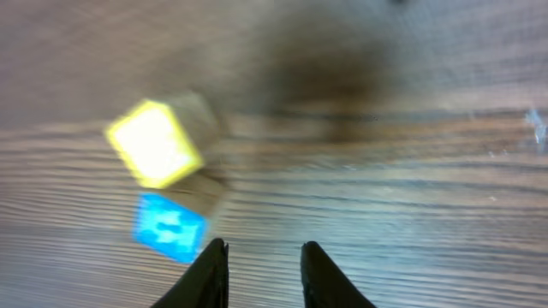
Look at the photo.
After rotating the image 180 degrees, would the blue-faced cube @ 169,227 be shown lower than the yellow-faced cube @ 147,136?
no
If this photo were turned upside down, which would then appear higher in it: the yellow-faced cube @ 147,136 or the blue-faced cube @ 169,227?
the blue-faced cube
